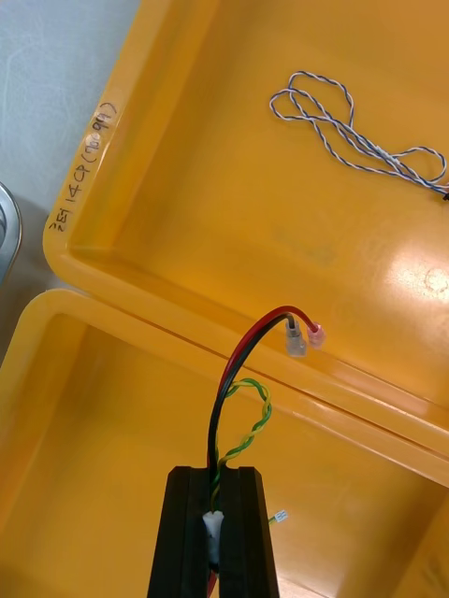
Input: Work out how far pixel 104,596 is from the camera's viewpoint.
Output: Looks like 29.7cm.
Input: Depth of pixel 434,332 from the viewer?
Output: Its depth is about 26.9cm.
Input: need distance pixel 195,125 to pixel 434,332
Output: Looks like 22.9cm.
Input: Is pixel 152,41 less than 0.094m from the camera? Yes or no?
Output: no
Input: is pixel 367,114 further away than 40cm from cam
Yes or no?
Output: no
